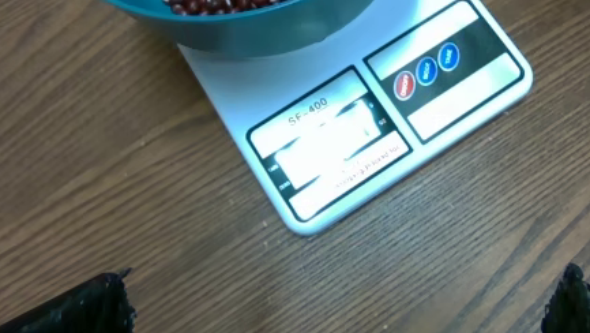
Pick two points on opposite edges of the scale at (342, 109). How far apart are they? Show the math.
Physical size ≈ 15.2 cm
Opposite edges: (239, 146), (478, 0)
Size in the image = √((478 − 239)² + (146 − 0)²) = 280 px
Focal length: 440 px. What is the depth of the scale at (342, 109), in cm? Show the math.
Depth = focal length × physical size ÷ size in the image = 440 × 15.2 ÷ 280 = 23.9 cm
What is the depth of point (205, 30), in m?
0.164
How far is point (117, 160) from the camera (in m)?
0.251
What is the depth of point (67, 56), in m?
0.275
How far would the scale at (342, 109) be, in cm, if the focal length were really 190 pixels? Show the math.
Depth = focal length × physical size ÷ size in the image = 190 × 15.2 ÷ 280 = 10.3 cm
